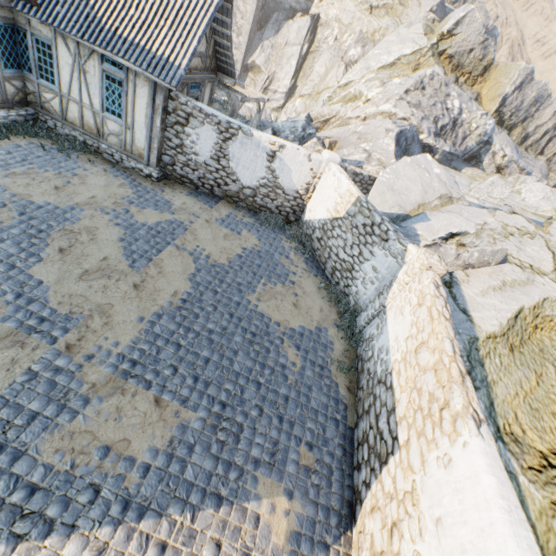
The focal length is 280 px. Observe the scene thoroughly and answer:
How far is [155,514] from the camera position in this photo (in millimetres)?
4195

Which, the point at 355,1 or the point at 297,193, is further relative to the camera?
the point at 355,1

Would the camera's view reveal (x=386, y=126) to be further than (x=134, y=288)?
Yes

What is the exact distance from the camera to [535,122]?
22.7 m

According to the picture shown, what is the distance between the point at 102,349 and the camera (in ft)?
18.3

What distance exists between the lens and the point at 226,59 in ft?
36.8

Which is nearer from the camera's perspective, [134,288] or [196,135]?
[134,288]

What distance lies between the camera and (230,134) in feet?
32.7

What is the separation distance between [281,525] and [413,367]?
12.0 feet

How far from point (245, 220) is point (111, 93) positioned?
602cm

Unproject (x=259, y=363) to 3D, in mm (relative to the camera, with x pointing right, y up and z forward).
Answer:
(-452, -2069, 6723)

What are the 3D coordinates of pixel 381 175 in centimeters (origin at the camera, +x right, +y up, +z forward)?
(423, 416, 1133)

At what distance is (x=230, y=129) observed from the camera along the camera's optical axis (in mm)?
9867

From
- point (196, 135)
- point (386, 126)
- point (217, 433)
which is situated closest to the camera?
point (217, 433)

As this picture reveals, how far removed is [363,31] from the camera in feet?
95.7

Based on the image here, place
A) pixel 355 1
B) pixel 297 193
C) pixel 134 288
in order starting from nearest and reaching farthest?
pixel 134 288 < pixel 297 193 < pixel 355 1

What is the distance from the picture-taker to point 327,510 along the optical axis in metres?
5.08

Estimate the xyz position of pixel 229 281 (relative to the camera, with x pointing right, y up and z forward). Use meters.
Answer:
(-1.44, -0.12, 8.32)

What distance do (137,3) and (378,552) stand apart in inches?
560

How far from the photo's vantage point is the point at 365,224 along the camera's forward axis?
9.01 metres

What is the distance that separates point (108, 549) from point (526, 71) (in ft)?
109

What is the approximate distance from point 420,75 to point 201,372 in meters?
21.6

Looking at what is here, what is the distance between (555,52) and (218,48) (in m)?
83.3
